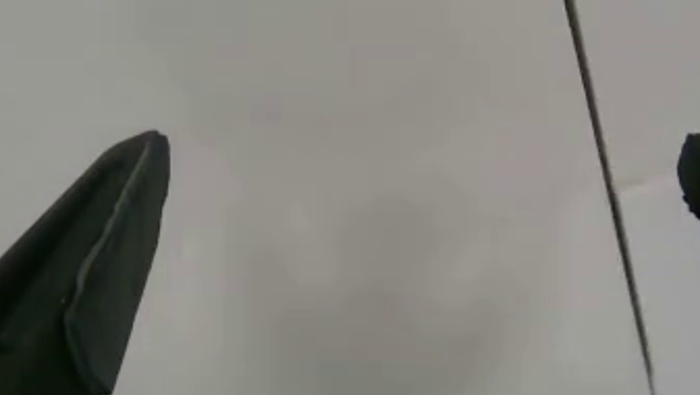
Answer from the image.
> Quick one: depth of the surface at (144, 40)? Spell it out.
seventeen centimetres
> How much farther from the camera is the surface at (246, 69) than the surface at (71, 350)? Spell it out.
nine centimetres
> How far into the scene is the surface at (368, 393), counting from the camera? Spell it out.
thirty-five centimetres
